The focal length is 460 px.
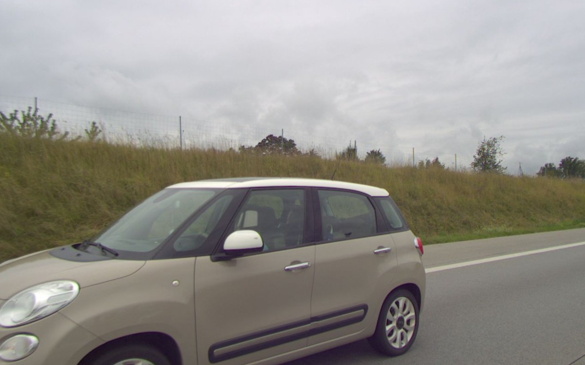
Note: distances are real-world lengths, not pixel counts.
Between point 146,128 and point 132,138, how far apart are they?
65 centimetres

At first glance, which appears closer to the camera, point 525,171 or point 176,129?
point 176,129

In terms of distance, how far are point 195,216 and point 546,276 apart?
6.93m

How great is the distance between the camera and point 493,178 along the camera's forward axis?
3238 cm

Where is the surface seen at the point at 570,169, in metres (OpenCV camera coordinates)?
(27.28, -1.18, 44.44)

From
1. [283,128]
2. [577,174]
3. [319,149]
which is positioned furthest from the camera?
[577,174]

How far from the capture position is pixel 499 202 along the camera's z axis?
2836 cm

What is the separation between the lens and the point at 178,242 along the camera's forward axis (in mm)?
3755

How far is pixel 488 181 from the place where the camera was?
28997 mm

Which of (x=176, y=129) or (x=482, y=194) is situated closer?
(x=176, y=129)

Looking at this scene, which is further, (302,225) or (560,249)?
(560,249)

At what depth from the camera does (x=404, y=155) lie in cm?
2727

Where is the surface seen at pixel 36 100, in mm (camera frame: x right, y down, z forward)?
(-8096, -2513, 14577)

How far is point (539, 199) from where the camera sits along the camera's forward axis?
32.4 metres

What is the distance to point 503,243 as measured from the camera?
1411 centimetres

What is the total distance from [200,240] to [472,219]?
22389 mm

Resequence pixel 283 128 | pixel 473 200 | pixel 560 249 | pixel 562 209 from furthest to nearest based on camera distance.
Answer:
pixel 562 209
pixel 473 200
pixel 283 128
pixel 560 249

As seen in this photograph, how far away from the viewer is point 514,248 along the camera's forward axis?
1296 centimetres

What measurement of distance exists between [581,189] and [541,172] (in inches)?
210

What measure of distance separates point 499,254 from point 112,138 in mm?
12665

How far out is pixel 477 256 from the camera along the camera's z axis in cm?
1117

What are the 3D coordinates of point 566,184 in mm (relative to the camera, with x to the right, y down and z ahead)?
(24724, 179, 40785)

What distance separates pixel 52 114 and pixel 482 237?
19865mm
